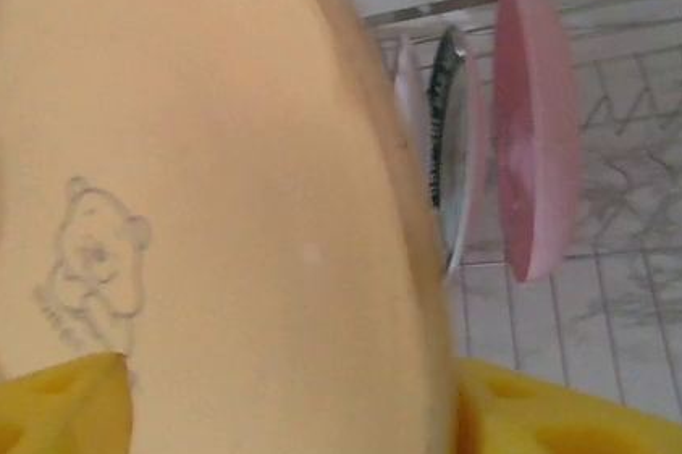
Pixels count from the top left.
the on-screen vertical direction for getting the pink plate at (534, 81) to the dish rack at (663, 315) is down
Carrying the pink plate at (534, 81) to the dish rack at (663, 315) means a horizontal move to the right in the frame.
